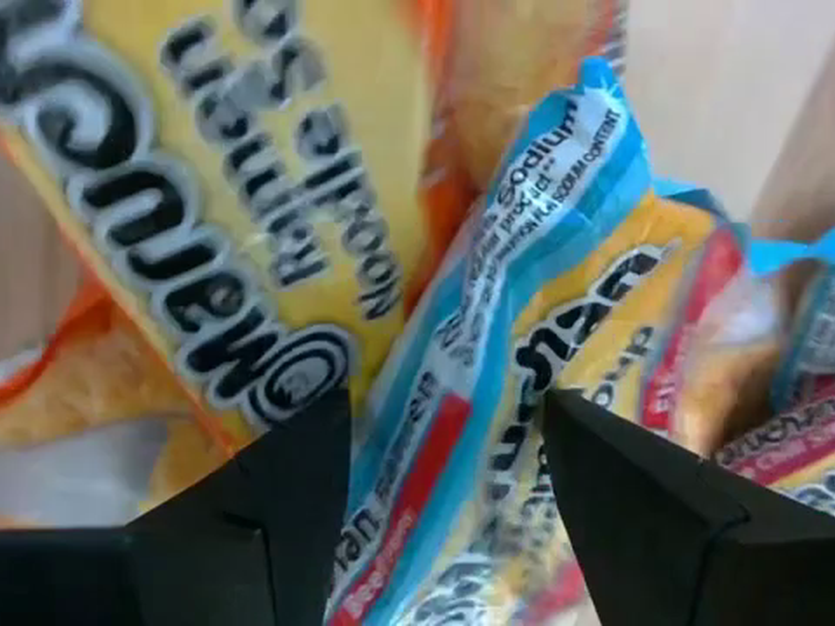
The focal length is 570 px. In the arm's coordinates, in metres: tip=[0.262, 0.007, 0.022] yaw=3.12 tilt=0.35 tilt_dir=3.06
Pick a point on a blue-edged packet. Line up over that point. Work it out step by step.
Blue-edged packet: at (512, 350)
Going straight down, the gripper lands at: (446, 416)
Offset right in the picture: about 0.008 m
Offset up in the picture: about 0.017 m
Picture right, in the arm's axes = (cos(yaw), sin(yaw)) = (cos(3.12), sin(3.12)) = (-1.000, 0.022)
Picture up, in the arm's axes = (-sin(yaw), cos(yaw)) = (-0.022, -1.000)
Move = offset right * picture right + offset up * picture up = 0.008 * (-1.000, 0.022) + 0.017 * (-0.022, -1.000) = (-0.008, -0.017) m
Goal = tip + move = (0.262, 0.007) + (-0.008, -0.017) = (0.254, -0.010) m
Length of the move = sqrt((-0.008)^2 + (-0.017)^2) = 0.019 m
Lined up before moving (within 0.02 m)? 0.019 < 0.02, so yes
